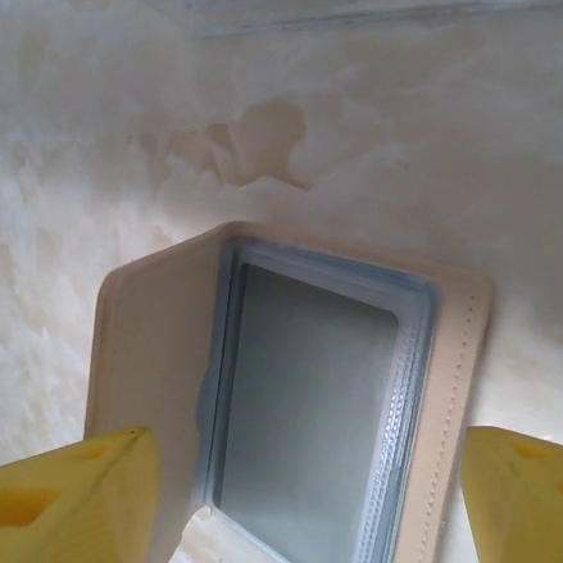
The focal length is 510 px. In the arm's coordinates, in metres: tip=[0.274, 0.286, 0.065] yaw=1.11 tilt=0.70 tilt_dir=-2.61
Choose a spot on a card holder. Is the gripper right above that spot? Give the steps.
Card holder: at (308, 372)
Going straight down, the gripper lands at: (416, 381)
Offset right in the picture: about -0.034 m
Offset up in the picture: about -0.003 m
Picture right, in the arm's axes = (cos(yaw), sin(yaw)) = (cos(1.11), sin(1.11)) = (0.445, 0.896)
Picture up, in the arm's axes = (-sin(yaw), cos(yaw)) = (-0.896, 0.445)
Move = offset right * picture right + offset up * picture up = -0.034 * (0.445, 0.896) + (-0.003) * (-0.896, 0.445) = (-0.012, -0.032) m
New position = tip + move = (0.274, 0.286) + (-0.012, -0.032) = (0.262, 0.254) m
Distance to move = sqrt((-0.012)^2 + (-0.032)^2) = 0.034 m
Lined up (within 0.02 m)? 0.034 >= 0.02, so no
